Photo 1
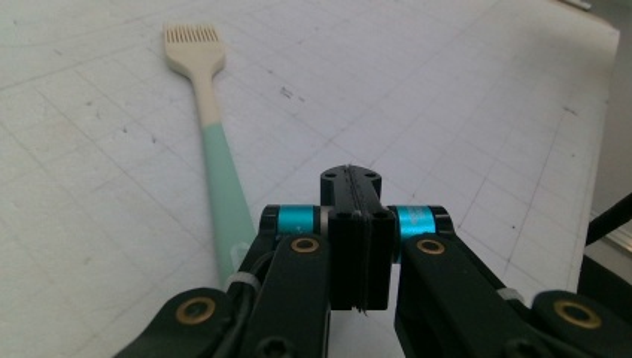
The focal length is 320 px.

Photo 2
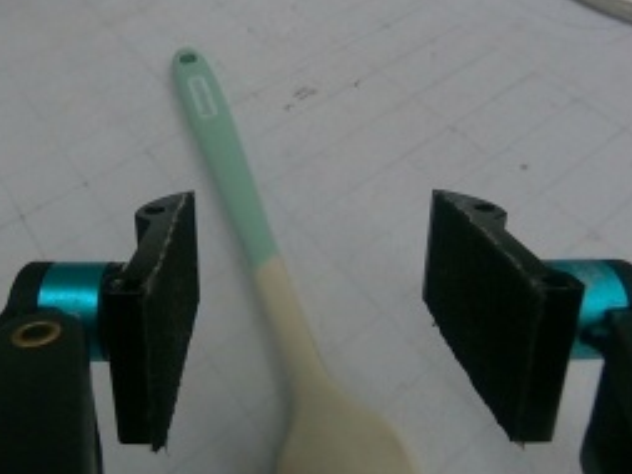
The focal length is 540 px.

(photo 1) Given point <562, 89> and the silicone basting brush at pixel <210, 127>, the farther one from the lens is point <562, 89>.
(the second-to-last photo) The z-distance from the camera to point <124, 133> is 144 mm.
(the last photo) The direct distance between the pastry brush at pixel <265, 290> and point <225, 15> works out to 140 mm.
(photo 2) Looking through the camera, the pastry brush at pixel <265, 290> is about 162 mm away.
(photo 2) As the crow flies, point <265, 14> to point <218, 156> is 87 mm.
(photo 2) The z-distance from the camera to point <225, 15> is 237 mm.
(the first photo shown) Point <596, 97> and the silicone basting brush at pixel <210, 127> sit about 282 mm from each other.
